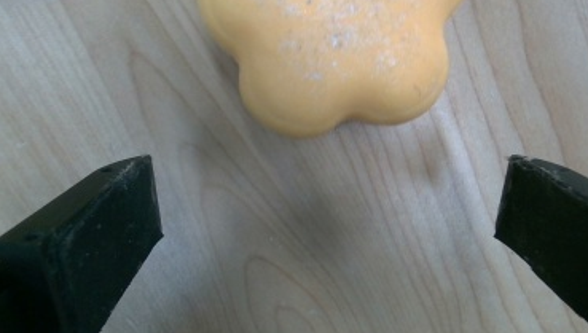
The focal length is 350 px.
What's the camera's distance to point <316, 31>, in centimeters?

About 7.2 cm.

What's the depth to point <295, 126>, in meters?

About 0.080 m.

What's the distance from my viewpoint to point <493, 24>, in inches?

About 4.1 in.

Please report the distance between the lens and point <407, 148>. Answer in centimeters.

About 11.4 cm.

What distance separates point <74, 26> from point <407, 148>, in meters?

About 0.109 m.

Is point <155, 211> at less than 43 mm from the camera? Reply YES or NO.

NO.

